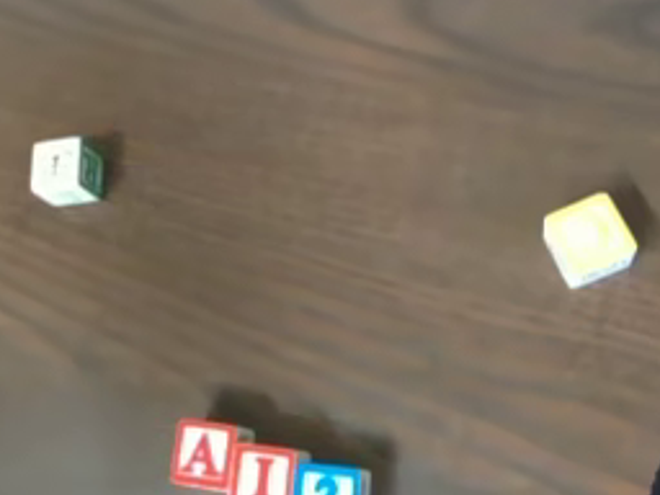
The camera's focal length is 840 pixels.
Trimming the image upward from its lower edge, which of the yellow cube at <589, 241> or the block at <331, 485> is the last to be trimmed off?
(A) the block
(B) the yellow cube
B
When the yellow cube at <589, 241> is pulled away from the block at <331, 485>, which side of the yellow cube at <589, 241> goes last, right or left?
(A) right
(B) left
B
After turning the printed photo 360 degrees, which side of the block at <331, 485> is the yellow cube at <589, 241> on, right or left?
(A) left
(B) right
B
